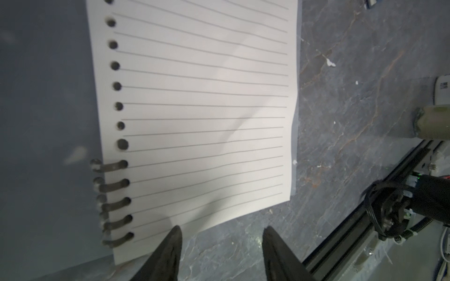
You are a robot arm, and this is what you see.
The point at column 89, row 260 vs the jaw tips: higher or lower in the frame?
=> lower
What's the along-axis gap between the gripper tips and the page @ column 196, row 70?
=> 51 mm
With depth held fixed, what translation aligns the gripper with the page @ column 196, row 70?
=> 18 mm to the left and 80 mm up
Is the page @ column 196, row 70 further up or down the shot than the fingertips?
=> up
